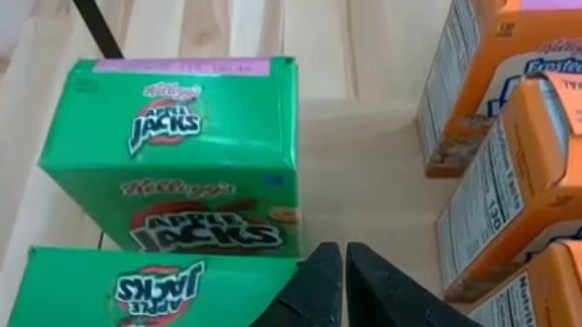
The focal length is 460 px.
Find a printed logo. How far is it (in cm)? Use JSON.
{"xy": [167, 121], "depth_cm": 12.9}
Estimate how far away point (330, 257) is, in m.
0.095
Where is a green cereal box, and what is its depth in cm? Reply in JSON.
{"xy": [171, 149], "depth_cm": 12.6}
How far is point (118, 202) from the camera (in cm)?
14.4
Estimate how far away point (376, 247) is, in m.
0.240
